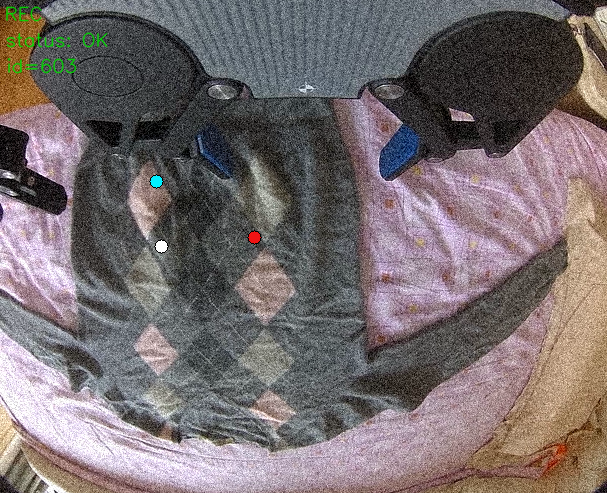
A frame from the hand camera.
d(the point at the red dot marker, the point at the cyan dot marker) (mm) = 126
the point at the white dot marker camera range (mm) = 283
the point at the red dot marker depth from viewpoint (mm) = 295
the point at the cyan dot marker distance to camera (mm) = 272
